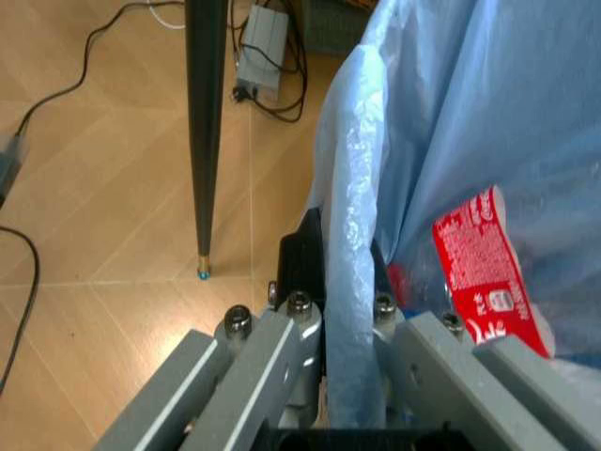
Q1. Tell me the distance from the viewpoint to the surface at [421, 121]. Use centimetres. Return JSON.
A1. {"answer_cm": 16.9}

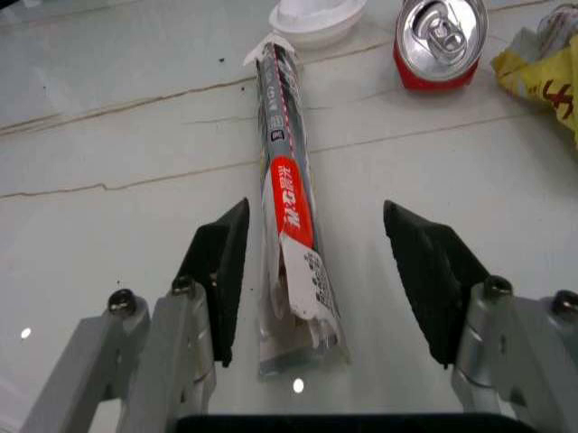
Q2. Tell me the distance from the viewpoint to the crumpled yellow wrapper at [542, 63]. Use centimetres. Return JSON.
A2. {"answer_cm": 16.4}

